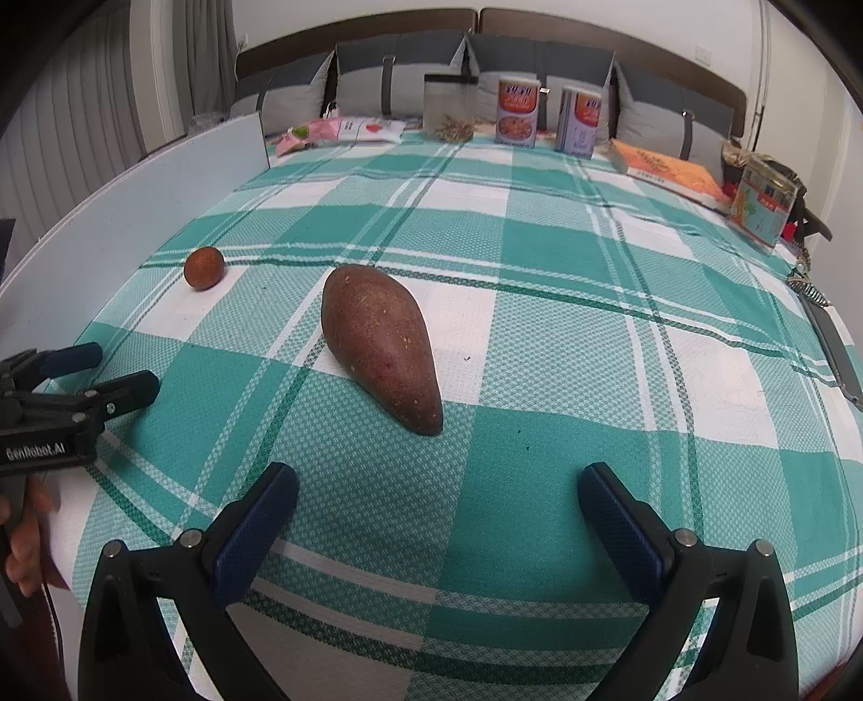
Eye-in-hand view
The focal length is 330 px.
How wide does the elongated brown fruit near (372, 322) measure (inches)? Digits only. 1.4
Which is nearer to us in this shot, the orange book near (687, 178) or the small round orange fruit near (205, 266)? small round orange fruit
